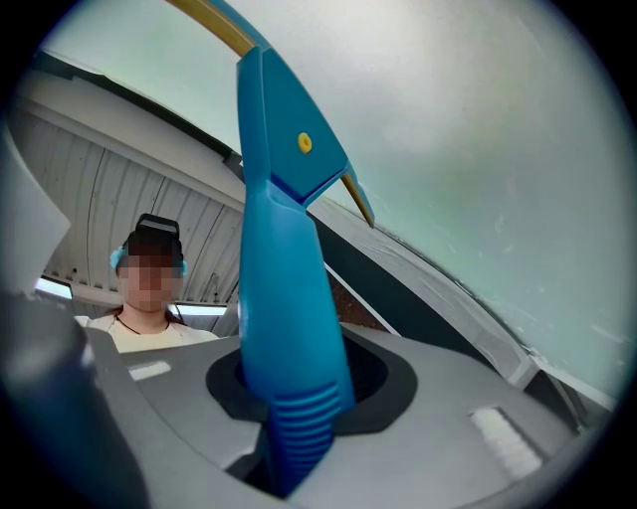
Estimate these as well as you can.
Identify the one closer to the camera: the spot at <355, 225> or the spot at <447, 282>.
the spot at <447, 282>
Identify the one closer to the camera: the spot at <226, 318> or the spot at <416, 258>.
the spot at <416, 258>
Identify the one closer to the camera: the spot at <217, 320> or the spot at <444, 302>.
the spot at <444, 302>
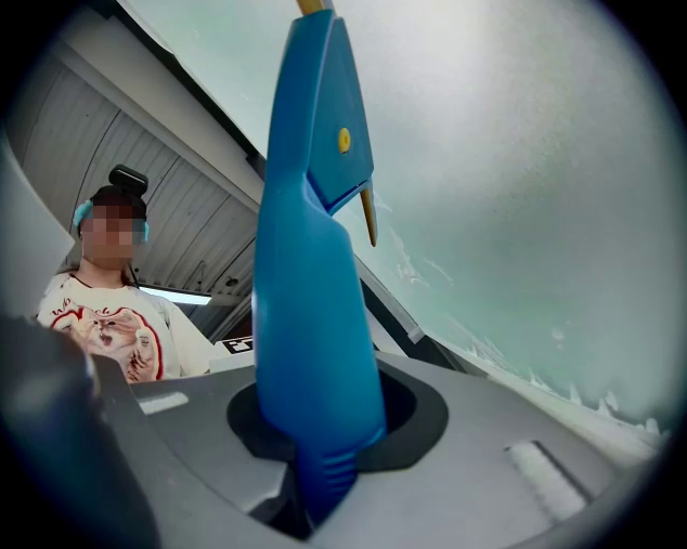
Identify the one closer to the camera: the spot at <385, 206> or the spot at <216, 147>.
the spot at <385, 206>
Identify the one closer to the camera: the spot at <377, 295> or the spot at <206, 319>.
the spot at <377, 295>
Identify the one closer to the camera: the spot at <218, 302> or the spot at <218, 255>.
the spot at <218, 255>
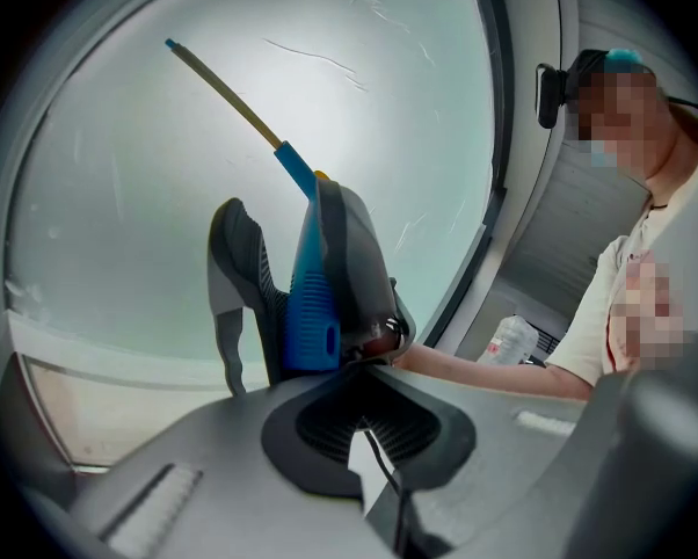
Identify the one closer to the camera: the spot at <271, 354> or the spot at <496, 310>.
the spot at <271, 354>
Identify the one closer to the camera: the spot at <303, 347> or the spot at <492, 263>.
the spot at <303, 347>
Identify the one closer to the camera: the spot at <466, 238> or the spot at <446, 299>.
the spot at <466, 238>
